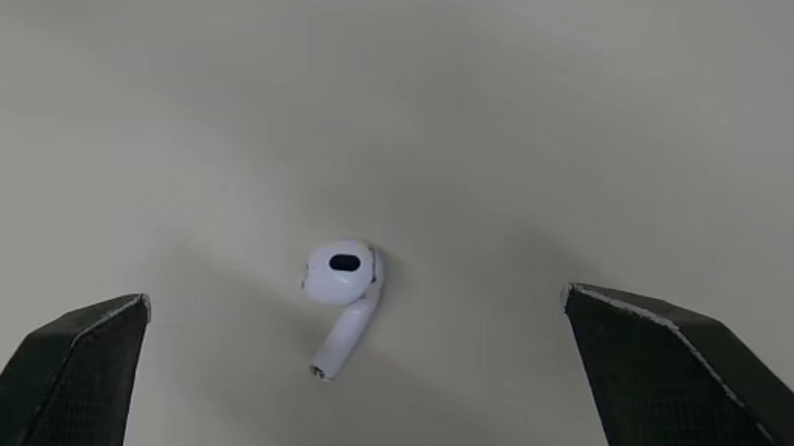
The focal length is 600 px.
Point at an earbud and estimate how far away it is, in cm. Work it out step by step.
Position in the image: (343, 274)
Opposite edges: (321, 378), (352, 240)
Size in the image = √((352 − 321)² + (378 − 240)²) = 141 px
Real size ≈ 3.2 cm
Distance = focal length × real size / size in the image = 600 × 3.2 / 141 = 13.6 cm
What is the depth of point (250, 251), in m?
0.14
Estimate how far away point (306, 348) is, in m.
0.14
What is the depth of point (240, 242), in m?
0.14
